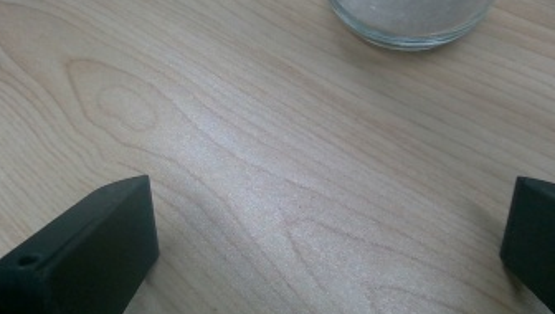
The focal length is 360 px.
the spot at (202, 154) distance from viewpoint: 10 centimeters
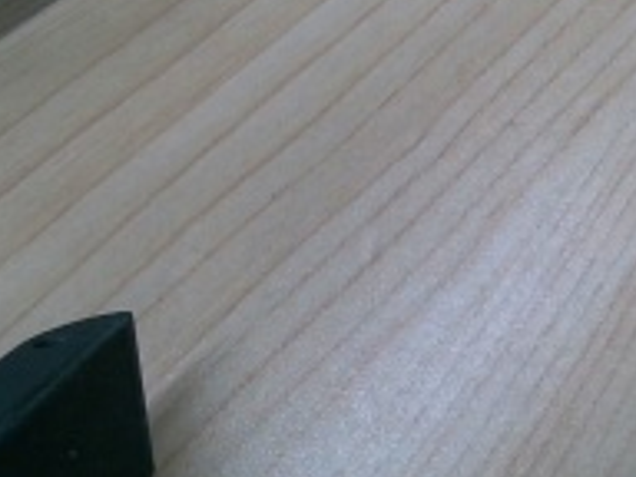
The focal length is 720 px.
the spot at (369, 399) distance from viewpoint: 10 centimeters
